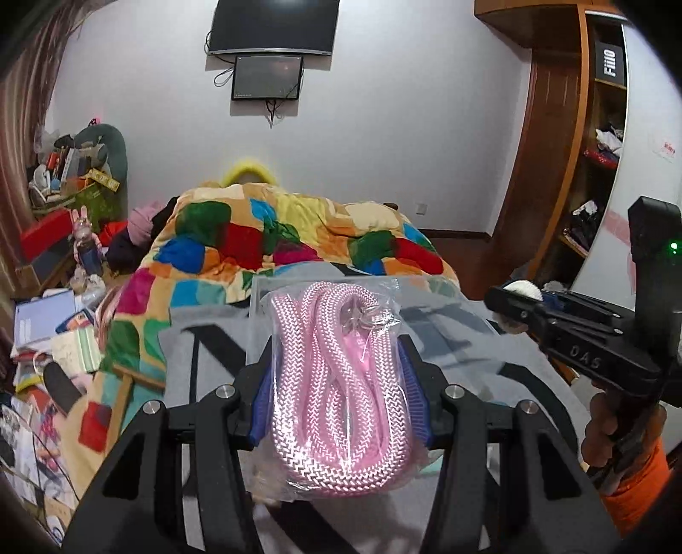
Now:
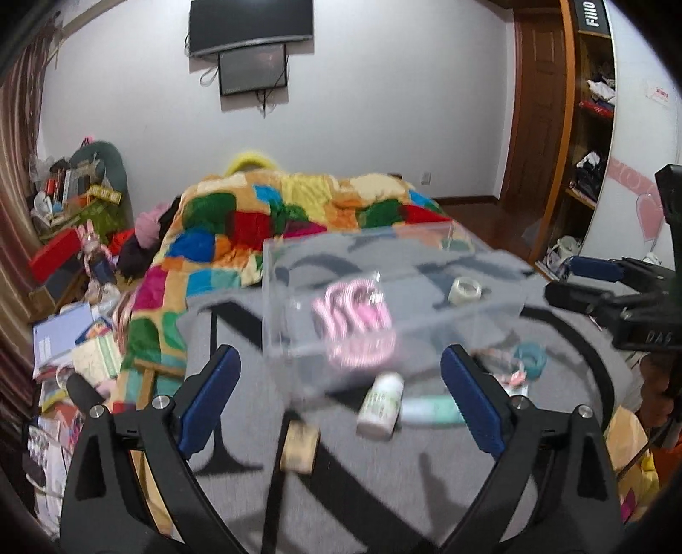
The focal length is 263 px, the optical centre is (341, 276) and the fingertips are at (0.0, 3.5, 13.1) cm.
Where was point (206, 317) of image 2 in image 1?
[188, 338]
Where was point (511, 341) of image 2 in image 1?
[485, 396]
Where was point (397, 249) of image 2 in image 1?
[384, 287]
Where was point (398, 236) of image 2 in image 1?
[387, 272]
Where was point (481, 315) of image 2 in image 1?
[458, 367]
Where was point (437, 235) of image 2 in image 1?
[425, 275]
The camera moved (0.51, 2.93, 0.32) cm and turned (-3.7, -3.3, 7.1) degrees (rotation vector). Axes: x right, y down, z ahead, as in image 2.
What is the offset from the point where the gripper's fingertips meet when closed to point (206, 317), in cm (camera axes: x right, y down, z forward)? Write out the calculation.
Same point in image 1: (188, 338)
Lens distortion: too large to triangulate
Depth by eye ≈ 29.4 cm
Right of the camera ≈ -16.8 cm
Down from the camera ≈ 5.1 cm
From the fingertips = (right, down, depth) - fingertips = (-16.8, 5.1, 29.4) - (0.0, 3.5, 13.1) = (-16.8, 1.6, 16.3) cm
Between the fingers? no
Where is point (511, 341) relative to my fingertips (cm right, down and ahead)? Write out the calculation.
Same point in image 1: (485, 396)
Lens distortion: too large to triangulate
Depth by eye ≈ 25.1 cm
Right of the camera ≈ 19.8 cm
Down from the camera ≈ 7.6 cm
From the fingertips = (right, down, depth) - fingertips = (19.8, 7.6, 25.1) - (0.0, 3.5, 13.1) = (19.8, 4.1, 12.0) cm
Between the fingers? no
